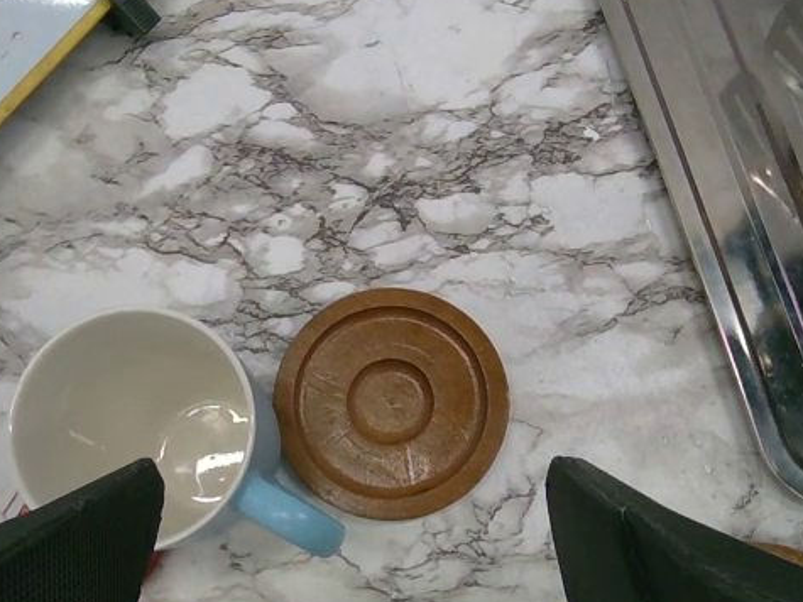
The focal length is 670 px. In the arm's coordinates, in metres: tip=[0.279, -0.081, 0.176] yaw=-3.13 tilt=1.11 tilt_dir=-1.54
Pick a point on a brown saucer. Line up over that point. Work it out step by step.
Brown saucer: at (393, 383)
Going straight down, the gripper lands at: (382, 510)
Offset right in the image ~ 0.005 m
Offset up in the image ~ 0.060 m
Image right, in the arm's axes = (cos(yaw), sin(yaw)) = (cos(-3.13), sin(-3.13)) = (-1.000, -0.012)
Image up, in the arm's axes = (-sin(yaw), cos(yaw)) = (0.012, -1.000)
Move = offset right * image right + offset up * image up = 0.005 * (-1.000, -0.012) + 0.060 * (0.012, -1.000) = (-0.004, -0.060) m
Target = tip + move = (0.279, -0.081) + (-0.004, -0.060) = (0.275, -0.141) m
Length of the move = sqrt((-0.004)**2 + (-0.060)**2) = 0.060 m
Already lined up (within 0.02 m)? 0.060 >= 0.02, so no
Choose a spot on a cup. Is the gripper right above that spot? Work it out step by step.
Cup: at (134, 383)
Going straight down, the gripper lands at: (382, 510)
Offset right in the image ~ -0.099 m
Offset up in the image ~ 0.049 m
Image right, in the arm's axes = (cos(yaw), sin(yaw)) = (cos(-3.13), sin(-3.13)) = (-1.000, -0.012)
Image up, in the arm's axes = (-sin(yaw), cos(yaw)) = (0.012, -1.000)
Move = offset right * image right + offset up * image up = -0.099 * (-1.000, -0.012) + 0.049 * (0.012, -1.000) = (0.100, -0.048) m
Target = tip + move = (0.279, -0.081) + (0.100, -0.048) = (0.379, -0.129) m
Length of the move = sqrt(0.100**2 + (-0.048)**2) = 0.111 m
Lined up (within 0.02 m)? 0.111 >= 0.02, so no
